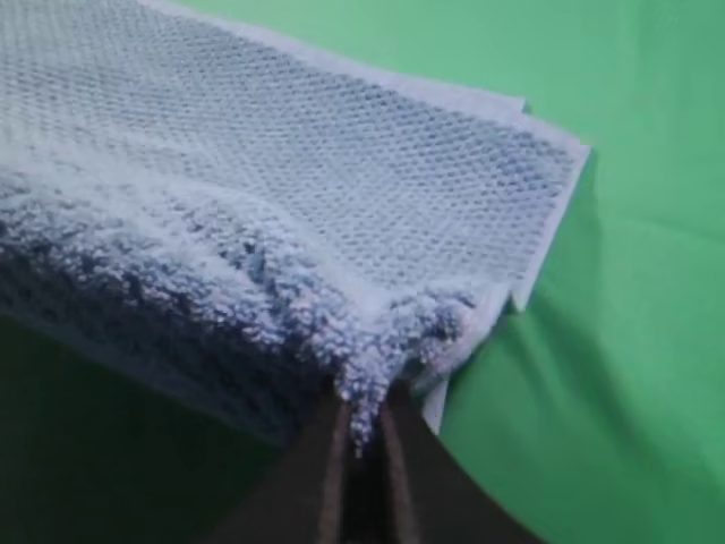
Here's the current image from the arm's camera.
**Does the spot at x=395, y=396 lie farther from the camera than the spot at x=674, y=255?
a) Yes b) No**
b

**Compute the depth of the spot at x=544, y=506 in camera coordinates.
a) 59.5 cm b) 28.9 cm**
b

**Estimate depth: the spot at x=614, y=84.
a) 37.7 cm b) 21.7 cm**
a

**Which would the camera see as farther away: the spot at x=508, y=66 or the spot at x=395, y=479?
a) the spot at x=508, y=66 b) the spot at x=395, y=479**
a

